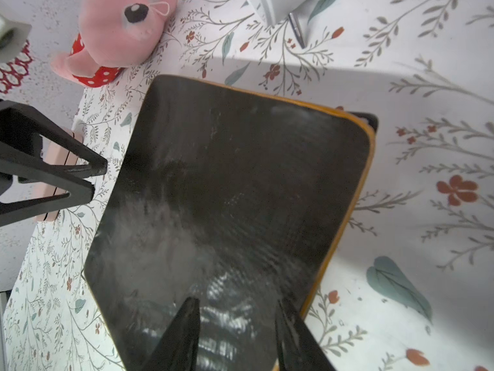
(1) Alignment to the pink plush toy at pixel [120, 23], two components please: lateral and vertical. In centimeters, please. No need to be exact. Reply in plain English.
Solution: About 13 centimeters to the left and 13 centimeters up.
(2) In the direction the fingers point, how far is the pink plush toy at pixel [120, 23] ahead of the jaws? In centimeters, please. No need to be exact. Reply in plain English.
Solution: 24 centimeters more.
